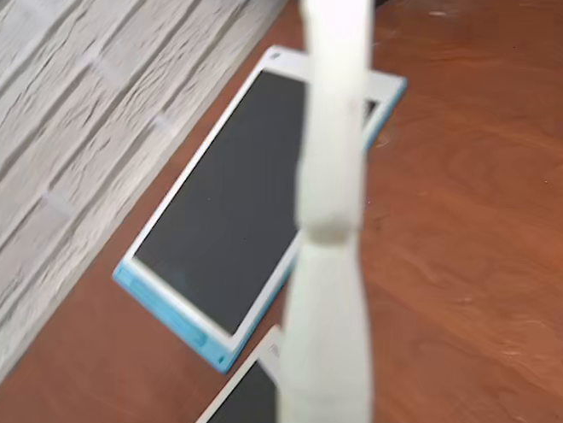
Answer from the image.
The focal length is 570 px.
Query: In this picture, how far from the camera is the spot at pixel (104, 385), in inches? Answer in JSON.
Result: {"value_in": 20.6}
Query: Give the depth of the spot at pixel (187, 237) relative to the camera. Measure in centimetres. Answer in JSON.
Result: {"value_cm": 55.4}
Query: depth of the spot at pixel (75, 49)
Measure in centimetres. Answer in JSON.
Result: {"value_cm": 57.4}
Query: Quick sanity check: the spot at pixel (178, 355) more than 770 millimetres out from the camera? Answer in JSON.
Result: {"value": false}
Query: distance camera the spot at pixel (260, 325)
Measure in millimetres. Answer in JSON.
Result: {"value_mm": 468}
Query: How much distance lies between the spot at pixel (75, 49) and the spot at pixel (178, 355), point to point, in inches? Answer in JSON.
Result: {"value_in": 11.7}
